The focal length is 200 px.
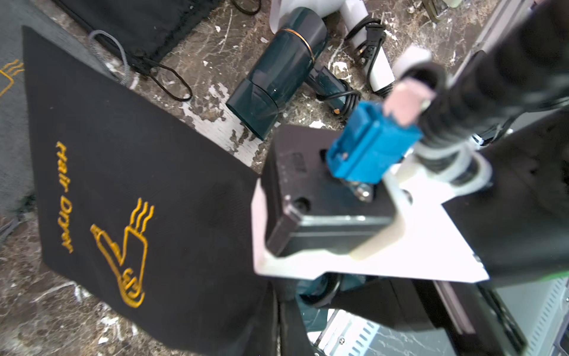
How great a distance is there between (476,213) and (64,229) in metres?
0.331

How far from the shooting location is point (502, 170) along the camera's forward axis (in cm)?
8.0

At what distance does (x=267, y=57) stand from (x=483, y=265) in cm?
26.3

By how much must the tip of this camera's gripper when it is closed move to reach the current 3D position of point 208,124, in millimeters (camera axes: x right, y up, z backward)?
(-99, 122, -189)

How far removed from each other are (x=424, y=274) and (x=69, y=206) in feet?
0.953

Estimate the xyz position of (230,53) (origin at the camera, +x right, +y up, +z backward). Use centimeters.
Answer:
(-6.9, 17.1, -29.4)

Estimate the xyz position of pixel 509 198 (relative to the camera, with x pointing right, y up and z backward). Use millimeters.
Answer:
(89, -7, -76)

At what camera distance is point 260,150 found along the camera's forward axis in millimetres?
301

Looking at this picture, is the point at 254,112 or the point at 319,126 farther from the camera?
the point at 319,126

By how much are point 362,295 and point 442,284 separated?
3.8cm

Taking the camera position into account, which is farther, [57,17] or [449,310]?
[57,17]

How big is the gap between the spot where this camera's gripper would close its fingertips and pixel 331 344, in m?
0.314

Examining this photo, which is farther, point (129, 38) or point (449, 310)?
point (129, 38)

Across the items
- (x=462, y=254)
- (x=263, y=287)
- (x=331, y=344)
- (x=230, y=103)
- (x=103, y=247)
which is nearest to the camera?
(x=462, y=254)

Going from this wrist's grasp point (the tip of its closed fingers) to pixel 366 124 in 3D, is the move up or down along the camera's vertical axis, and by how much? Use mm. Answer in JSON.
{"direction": "up", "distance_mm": 61}

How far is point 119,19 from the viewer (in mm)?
251

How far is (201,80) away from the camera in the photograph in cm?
28.3

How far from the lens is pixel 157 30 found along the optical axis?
0.854 feet

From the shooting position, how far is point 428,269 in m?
0.070

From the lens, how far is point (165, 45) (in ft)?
0.872

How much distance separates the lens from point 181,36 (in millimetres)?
274

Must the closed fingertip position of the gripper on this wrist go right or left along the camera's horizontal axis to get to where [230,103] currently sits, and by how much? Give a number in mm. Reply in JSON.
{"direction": "left", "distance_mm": 58}

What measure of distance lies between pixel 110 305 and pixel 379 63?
0.476m

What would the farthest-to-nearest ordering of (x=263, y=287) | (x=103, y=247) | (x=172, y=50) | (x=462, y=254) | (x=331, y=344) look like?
1. (x=331, y=344)
2. (x=172, y=50)
3. (x=103, y=247)
4. (x=263, y=287)
5. (x=462, y=254)

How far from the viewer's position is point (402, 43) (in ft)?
1.202

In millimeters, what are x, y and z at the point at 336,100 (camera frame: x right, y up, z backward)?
(85, 105, -290)

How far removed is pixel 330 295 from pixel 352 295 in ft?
0.044
